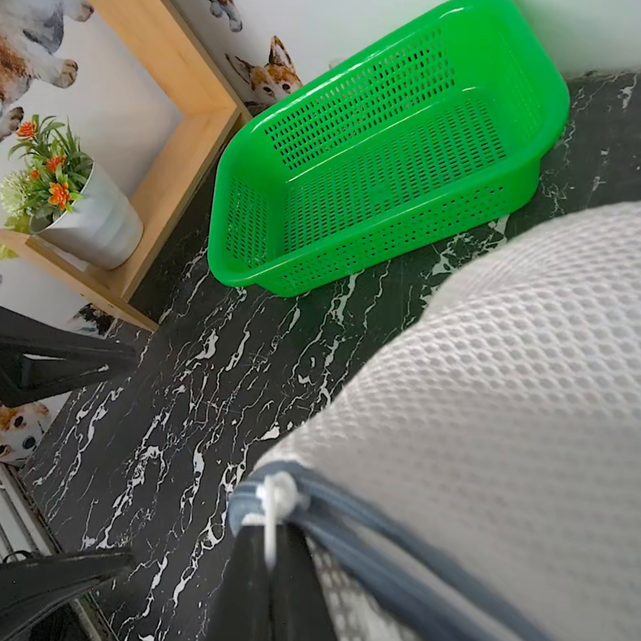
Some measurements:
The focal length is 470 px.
How long is it, the green basket? (Unit: metres)
I'd put the green basket at 0.380 metres.
Depth of the green basket from the viewer? (Unit: metres)
0.593 metres.
